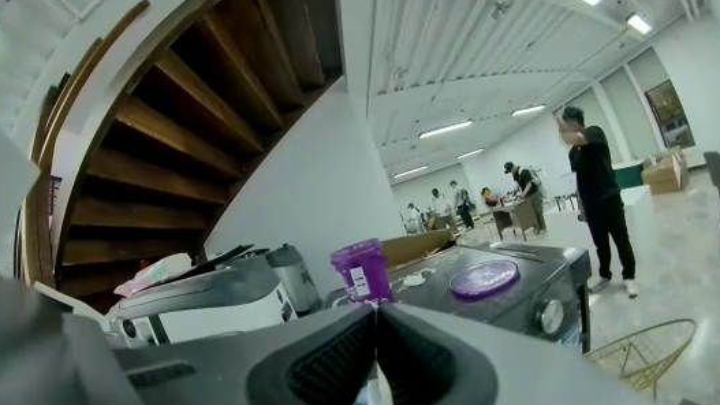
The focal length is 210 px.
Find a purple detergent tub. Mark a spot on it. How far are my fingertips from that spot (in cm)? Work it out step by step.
Where the fingertips would meet: at (363, 298), depth ≈ 10.7 cm
Purple detergent tub: at (361, 264), depth ≈ 55.8 cm
Ahead = object depth - fingertip depth = 55.8 - 10.7 = 45.1 cm
Right of the fingertips ≈ -3.4 cm
Down from the fingertips ≈ 12.3 cm
Distance = √(ahead² + right² + down²) = √(45.1² + (-3.4)² + 12.3²) = 46.9 cm
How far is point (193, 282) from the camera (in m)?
0.426
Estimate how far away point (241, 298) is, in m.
0.462
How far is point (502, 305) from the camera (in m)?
0.308
